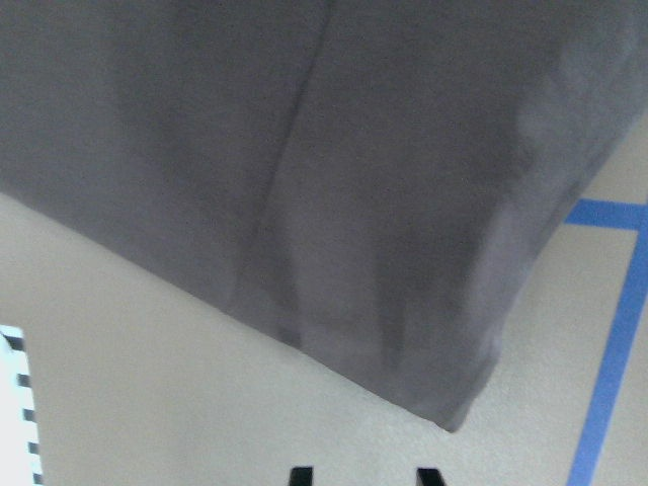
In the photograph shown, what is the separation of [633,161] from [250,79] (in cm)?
15.3

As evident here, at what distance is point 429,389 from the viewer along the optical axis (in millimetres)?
211

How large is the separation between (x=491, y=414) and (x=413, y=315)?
6.2cm

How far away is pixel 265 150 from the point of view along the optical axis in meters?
0.194

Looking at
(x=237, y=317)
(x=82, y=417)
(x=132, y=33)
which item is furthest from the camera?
(x=82, y=417)

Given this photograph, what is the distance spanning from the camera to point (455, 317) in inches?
7.75

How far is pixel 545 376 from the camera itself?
20.6 cm

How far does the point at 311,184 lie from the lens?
0.195m

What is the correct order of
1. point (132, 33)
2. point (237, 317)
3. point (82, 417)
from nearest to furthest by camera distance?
point (132, 33)
point (237, 317)
point (82, 417)

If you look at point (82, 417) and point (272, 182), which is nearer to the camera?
point (272, 182)

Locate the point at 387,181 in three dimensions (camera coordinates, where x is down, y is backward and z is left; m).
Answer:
(-0.024, -0.191, -0.025)

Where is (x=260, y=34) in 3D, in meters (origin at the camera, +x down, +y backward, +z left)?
(-0.080, -0.181, 0.025)

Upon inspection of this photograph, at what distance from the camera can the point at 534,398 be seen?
210mm

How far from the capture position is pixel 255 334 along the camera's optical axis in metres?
0.219

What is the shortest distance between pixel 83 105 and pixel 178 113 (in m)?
0.042

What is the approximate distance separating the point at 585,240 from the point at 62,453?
0.278 m

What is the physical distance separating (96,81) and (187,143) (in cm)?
4.5

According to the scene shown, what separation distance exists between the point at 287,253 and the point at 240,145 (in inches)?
1.95

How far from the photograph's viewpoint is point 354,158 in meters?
0.190

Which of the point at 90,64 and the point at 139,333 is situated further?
the point at 139,333

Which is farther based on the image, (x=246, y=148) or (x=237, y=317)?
(x=237, y=317)

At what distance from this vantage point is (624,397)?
0.205 meters

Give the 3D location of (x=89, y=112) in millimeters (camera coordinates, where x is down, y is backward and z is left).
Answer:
(-54, -198, 100)
